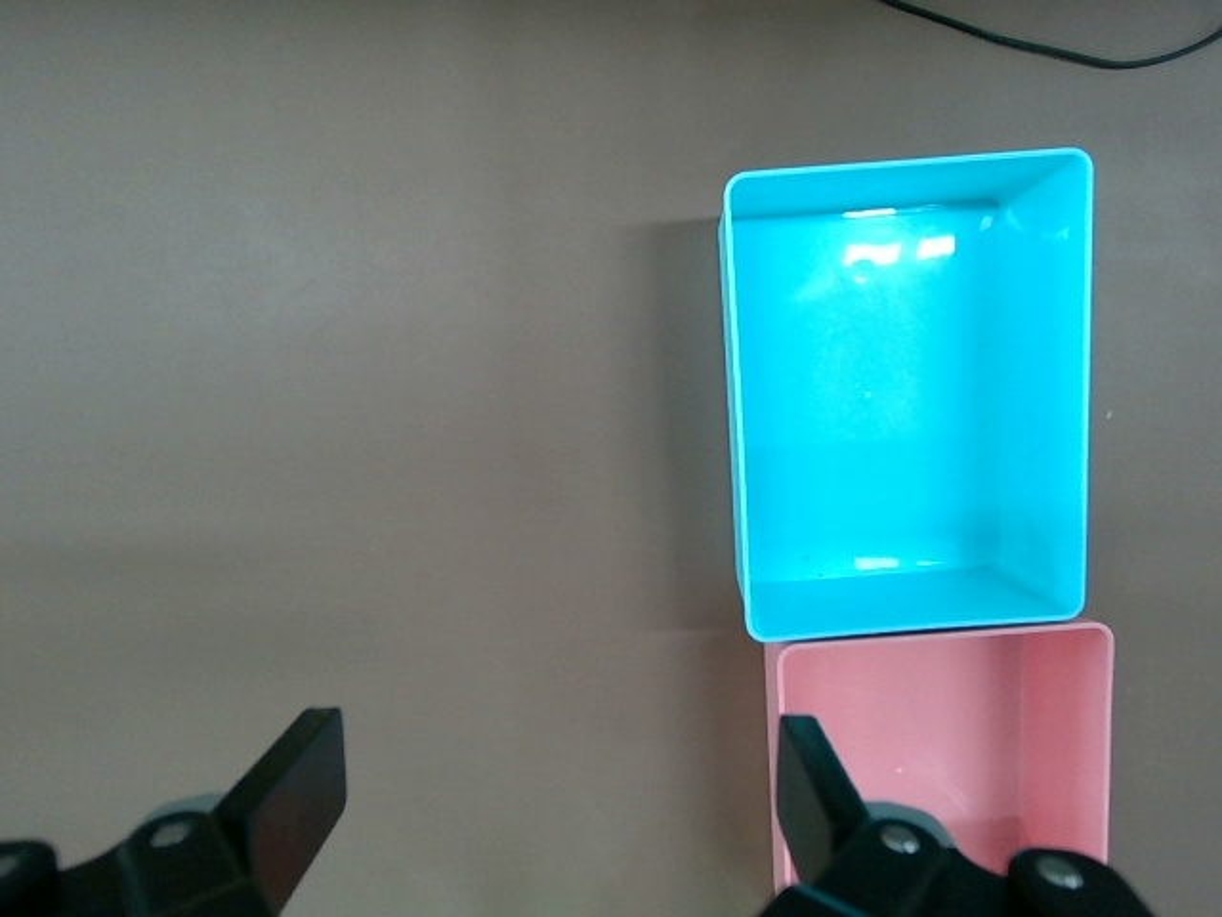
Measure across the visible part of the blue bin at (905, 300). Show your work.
True span ~ 32.4 cm
Opposite edges: (903, 161), (927, 627)
Apparent span = sqrt((927 - 903)**2 + (627 - 161)**2) = 467 px
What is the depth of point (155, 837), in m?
0.104
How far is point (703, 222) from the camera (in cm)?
58.1
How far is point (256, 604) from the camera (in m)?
0.622
